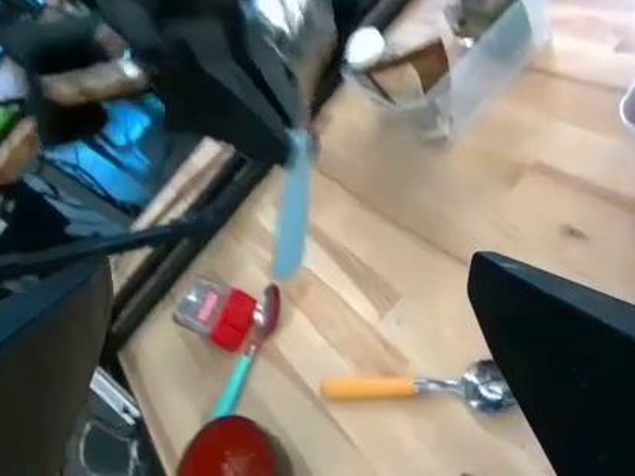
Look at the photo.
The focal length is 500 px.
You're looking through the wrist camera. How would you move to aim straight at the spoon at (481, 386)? 16.3cm to the right and 21.5cm down.
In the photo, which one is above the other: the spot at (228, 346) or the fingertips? The fingertips.
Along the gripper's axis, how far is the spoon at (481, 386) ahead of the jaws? 21.1cm.
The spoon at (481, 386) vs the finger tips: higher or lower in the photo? Lower.
